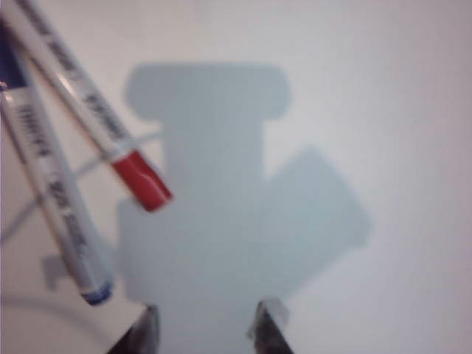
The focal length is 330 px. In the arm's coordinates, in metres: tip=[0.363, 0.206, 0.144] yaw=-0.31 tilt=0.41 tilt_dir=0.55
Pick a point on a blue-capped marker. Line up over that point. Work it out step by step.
Blue-capped marker: at (30, 129)
Going straight down, the gripper lands at: (178, 199)
Gap right in the picture ≈ -0.066 m
Gap up in the picture ≈ 0.042 m
Picture right, in the arm's axes = (cos(yaw), sin(yaw)) = (cos(-0.31), sin(-0.31)) = (0.952, -0.305)
Picture up, in the arm's axes = (-sin(yaw), cos(yaw)) = (0.305, 0.952)
Move = gap right × picture right + gap up × picture up = -0.066 × (0.952, -0.305) + 0.042 × (0.305, 0.952) = (-0.050, 0.060) m
Goal = tip + move = (0.363, 0.206) + (-0.050, 0.060) = (0.313, 0.266) m
Distance to move = √((-0.050)² + 0.060²) = 0.078 m
Lined up before the move (within 0.02 m)? 0.078 ≥ 0.02, so no
